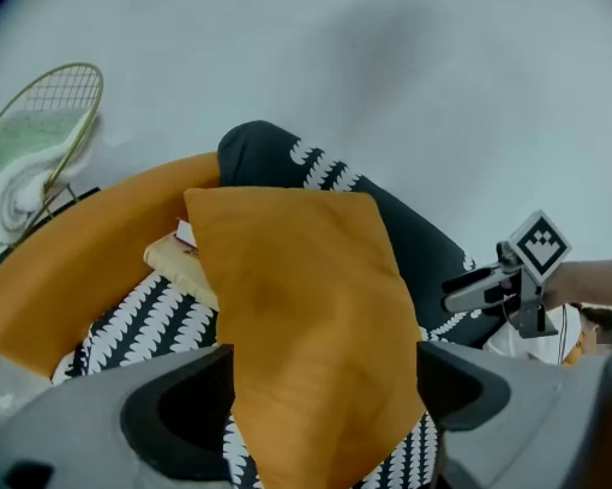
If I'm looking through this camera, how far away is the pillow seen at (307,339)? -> Approx. 19.9 centimeters.
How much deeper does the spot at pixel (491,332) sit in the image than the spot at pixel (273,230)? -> Approx. 23.5 centimeters.
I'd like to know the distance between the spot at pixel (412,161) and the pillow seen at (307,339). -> Approx. 47.8 centimeters.
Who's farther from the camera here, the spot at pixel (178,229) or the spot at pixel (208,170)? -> The spot at pixel (208,170).
